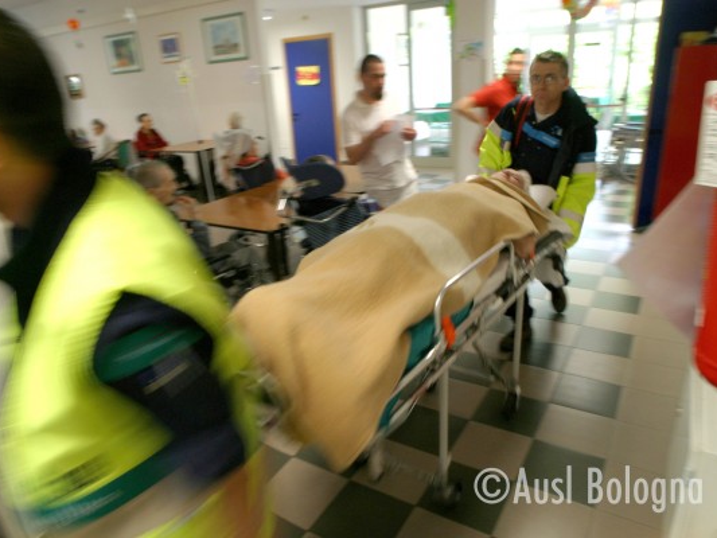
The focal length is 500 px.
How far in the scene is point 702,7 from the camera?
3914 millimetres

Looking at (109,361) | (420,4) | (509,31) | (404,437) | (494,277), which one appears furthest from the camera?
(509,31)

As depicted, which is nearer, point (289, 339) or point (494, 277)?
point (289, 339)

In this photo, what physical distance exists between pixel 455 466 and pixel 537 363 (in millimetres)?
916

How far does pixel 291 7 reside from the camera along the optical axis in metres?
7.47

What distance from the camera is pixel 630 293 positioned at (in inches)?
134

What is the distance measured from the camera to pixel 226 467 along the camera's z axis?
2.32 ft

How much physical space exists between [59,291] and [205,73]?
21.4 feet

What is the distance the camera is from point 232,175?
4.23 m

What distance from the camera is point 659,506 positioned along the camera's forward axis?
1.78 metres

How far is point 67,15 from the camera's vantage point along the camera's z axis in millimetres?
7265

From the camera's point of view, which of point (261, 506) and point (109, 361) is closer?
point (109, 361)

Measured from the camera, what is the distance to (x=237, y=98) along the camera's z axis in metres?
6.18

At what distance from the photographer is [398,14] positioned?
24.8ft

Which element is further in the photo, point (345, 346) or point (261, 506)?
point (345, 346)

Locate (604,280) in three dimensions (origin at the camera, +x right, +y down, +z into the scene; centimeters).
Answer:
(177, 8, 362)

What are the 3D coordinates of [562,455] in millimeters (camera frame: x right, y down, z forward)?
(830, 757, 2041)

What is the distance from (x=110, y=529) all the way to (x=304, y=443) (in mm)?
491

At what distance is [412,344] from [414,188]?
6.80 feet

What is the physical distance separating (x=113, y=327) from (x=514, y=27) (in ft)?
30.9

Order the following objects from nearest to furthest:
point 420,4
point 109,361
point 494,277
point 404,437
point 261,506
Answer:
1. point 109,361
2. point 261,506
3. point 494,277
4. point 404,437
5. point 420,4

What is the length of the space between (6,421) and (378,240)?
970mm

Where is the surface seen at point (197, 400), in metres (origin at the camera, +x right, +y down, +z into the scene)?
(-0.22, 0.18, 0.67)
